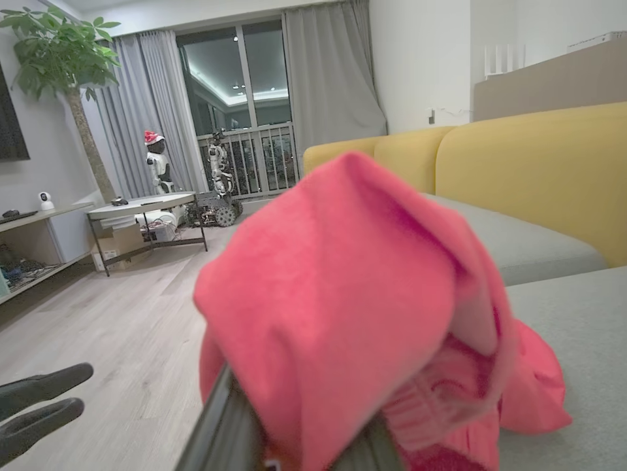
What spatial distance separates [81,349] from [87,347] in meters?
0.022

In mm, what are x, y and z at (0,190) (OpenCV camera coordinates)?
(-2032, -292, 1952)

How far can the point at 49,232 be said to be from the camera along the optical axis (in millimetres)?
1922

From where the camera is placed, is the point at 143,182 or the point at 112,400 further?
the point at 143,182

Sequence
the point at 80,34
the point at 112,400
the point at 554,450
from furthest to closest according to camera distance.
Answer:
1. the point at 80,34
2. the point at 112,400
3. the point at 554,450

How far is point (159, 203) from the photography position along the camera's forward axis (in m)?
2.202

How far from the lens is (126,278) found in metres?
2.143

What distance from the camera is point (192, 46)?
3.660 meters

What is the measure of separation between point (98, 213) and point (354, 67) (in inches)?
113.36

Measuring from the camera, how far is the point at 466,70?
1956 mm

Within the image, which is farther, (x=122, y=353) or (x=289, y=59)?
(x=289, y=59)

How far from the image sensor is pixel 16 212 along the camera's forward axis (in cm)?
192.4

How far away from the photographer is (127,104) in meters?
3.365

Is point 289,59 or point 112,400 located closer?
point 112,400

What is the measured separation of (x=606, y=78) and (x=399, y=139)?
1316 millimetres

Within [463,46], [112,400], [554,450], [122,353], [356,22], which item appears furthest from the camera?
[356,22]

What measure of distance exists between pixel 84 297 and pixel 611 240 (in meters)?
2.406

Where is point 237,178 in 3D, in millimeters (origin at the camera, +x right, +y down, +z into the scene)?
(-926, -696, 3951)

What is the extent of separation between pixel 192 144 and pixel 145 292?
2291mm

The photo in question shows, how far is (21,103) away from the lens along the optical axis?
7.177ft

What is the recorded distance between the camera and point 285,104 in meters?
3.875

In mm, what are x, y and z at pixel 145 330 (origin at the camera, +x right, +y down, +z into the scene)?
(-747, 425, 1407)

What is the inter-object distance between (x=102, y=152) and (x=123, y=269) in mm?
1447
